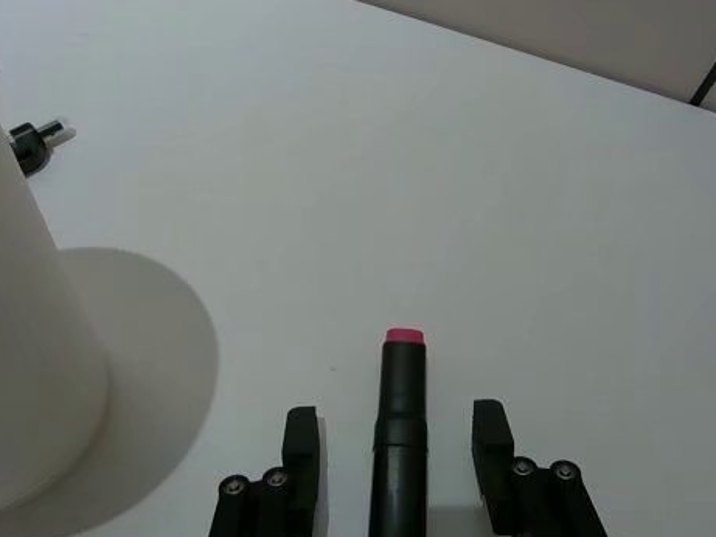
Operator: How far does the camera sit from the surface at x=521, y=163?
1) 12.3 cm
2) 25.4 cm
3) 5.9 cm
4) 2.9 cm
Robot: 2)
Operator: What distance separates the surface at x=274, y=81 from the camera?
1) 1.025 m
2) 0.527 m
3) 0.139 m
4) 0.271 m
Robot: 4)
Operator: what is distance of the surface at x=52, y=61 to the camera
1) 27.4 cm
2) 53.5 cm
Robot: 1)
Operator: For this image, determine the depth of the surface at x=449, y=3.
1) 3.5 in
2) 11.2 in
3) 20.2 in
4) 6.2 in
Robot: 2)
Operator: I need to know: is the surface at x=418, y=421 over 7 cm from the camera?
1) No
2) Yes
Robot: 2)
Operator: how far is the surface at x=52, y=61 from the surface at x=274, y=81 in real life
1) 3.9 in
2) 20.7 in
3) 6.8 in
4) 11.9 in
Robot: 1)
